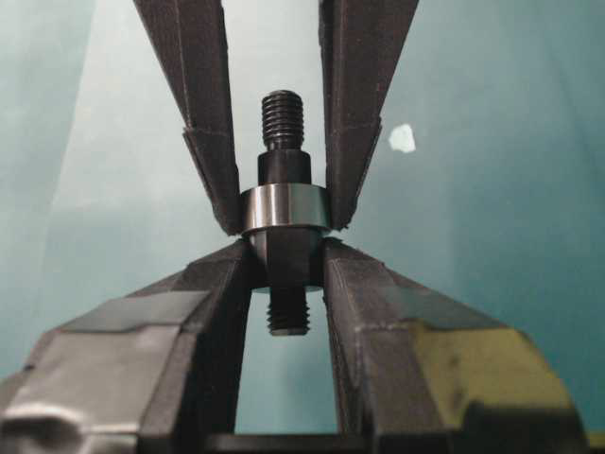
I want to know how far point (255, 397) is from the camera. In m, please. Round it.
about 0.24 metres
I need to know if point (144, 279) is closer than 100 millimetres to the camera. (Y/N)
N
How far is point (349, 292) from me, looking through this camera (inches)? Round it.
about 4 inches
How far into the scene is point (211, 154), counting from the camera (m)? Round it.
about 0.14 metres
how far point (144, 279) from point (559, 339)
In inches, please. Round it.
about 7 inches
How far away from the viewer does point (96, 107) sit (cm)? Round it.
about 34 centimetres
